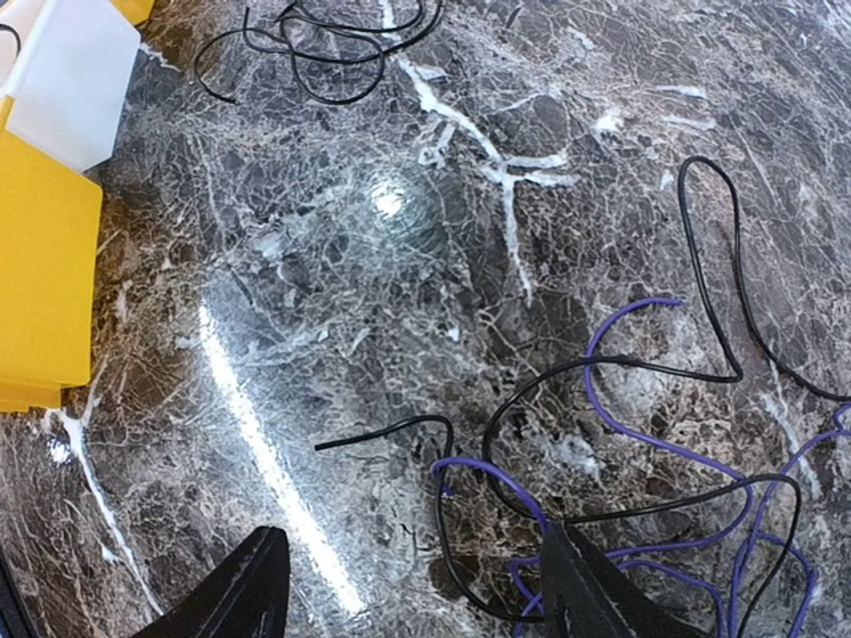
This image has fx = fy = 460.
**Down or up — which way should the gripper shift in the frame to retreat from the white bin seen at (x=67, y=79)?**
Down

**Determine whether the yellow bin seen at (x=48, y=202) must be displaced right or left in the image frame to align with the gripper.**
Right

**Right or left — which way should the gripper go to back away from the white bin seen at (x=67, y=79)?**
Right

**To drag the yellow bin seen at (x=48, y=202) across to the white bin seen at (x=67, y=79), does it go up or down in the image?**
Up

